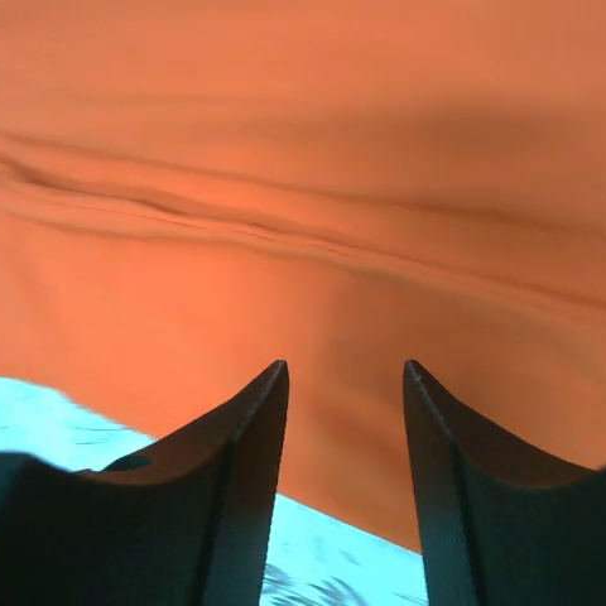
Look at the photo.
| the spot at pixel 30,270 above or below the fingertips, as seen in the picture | Above |
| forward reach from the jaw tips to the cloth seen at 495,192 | 45 mm |
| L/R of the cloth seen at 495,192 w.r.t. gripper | Right |
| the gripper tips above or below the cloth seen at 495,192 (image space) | Below |
